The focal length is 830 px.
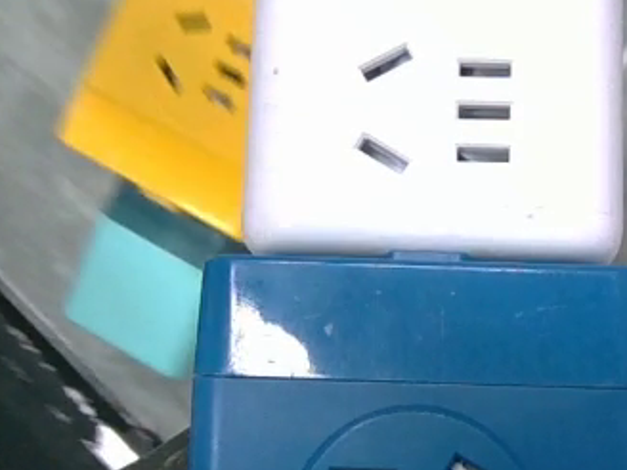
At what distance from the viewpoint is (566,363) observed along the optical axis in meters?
0.101

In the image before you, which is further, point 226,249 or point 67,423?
point 67,423

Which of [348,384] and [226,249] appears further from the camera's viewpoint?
[226,249]

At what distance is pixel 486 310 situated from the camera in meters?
0.104

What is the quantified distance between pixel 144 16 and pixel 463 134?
0.123m

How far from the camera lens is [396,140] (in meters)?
0.117

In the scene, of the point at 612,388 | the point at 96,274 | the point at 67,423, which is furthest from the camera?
the point at 67,423

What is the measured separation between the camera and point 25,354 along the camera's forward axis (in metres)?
0.289

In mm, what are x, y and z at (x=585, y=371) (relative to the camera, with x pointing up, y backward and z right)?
(-17, -100, 35)

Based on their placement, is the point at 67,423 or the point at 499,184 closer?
the point at 499,184

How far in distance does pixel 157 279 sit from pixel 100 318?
2.1cm

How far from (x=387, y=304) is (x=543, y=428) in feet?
0.084

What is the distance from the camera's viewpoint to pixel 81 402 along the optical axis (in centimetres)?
28.3

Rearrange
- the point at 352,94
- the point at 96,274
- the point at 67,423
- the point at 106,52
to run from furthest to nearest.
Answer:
the point at 67,423
the point at 96,274
the point at 106,52
the point at 352,94

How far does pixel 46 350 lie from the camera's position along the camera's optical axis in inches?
11.33

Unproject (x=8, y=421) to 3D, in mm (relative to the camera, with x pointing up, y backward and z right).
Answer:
(-62, -290, -99)

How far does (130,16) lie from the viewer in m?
0.216

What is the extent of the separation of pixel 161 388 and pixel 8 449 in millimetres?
57

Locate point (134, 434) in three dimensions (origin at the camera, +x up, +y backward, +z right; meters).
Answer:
(-0.065, -0.277, -0.057)

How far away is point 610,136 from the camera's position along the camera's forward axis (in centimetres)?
11.2

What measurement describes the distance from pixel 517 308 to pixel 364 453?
27mm

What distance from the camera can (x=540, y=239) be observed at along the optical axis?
111 mm

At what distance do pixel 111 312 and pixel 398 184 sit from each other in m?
0.141
